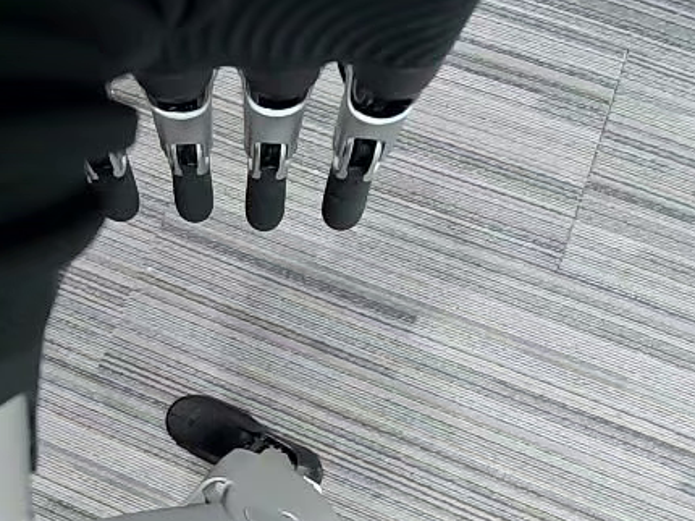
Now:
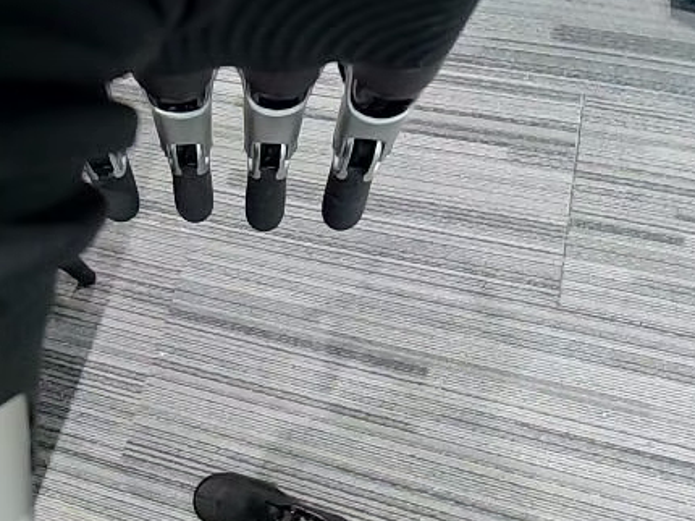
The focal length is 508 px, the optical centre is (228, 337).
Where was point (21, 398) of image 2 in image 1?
on the gripper
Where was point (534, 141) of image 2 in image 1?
[568, 92]
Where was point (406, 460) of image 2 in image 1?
[380, 403]
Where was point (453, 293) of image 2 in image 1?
[455, 243]
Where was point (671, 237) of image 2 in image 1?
[685, 213]
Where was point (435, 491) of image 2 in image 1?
[403, 435]
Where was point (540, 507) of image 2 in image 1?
[502, 461]
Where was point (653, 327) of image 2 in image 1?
[647, 303]
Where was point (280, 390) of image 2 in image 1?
[265, 321]
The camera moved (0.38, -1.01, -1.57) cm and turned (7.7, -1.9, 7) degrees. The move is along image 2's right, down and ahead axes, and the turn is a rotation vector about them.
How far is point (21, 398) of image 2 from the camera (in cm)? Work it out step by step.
Match in image 1: it moves with the camera, so can't triangulate
Depth by eye ≈ 8.2 cm
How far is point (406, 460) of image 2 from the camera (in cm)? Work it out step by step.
Match in image 1: (380, 403)
Lens distortion: small
Corrected for the turn = (380, 403) rotated by (-7.7, 1.9, -7) degrees = (414, 454)
Disparity in x = 414 - 406 = 8 px, too small to triangulate
Depth by eye ≈ 56.6 cm
